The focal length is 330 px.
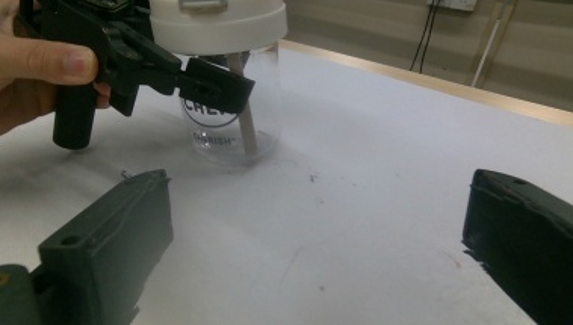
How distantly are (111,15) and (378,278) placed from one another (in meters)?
0.201

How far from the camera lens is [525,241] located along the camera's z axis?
0.072 metres

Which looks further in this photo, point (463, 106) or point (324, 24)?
point (324, 24)

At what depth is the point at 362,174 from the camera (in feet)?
0.794

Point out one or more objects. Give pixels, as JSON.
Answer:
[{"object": "clear jar", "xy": [229, 123]}]

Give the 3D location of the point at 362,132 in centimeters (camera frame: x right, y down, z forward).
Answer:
(6.8, -2.7, 29.3)

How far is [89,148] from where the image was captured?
25.4cm

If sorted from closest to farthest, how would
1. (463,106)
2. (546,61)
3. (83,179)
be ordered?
(83,179) < (463,106) < (546,61)

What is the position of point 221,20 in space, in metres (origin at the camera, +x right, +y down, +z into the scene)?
(-0.035, -0.077, 0.177)

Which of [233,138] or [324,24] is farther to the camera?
[324,24]

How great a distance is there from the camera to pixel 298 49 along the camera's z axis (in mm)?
537

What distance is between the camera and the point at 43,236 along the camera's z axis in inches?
7.16

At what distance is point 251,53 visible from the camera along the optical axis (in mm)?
195

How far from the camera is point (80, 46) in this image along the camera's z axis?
0.531 feet

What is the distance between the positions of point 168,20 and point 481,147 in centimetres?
26.3

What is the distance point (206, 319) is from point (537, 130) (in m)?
0.335

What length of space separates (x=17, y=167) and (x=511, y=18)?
148.2 cm

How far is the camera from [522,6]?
3.760 ft
